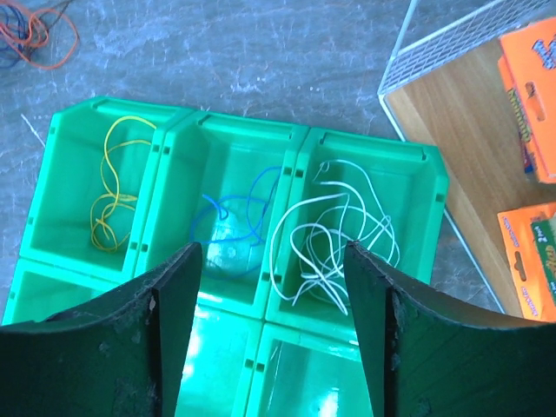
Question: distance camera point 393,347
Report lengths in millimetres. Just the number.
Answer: 89

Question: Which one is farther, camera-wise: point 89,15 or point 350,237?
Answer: point 89,15

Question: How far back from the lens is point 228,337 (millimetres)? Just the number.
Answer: 354

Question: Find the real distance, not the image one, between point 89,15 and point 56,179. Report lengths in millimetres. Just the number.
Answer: 235

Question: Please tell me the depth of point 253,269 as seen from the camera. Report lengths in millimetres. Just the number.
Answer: 357

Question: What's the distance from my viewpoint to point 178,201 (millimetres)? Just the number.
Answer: 328

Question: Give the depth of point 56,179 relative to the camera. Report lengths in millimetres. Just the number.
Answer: 330

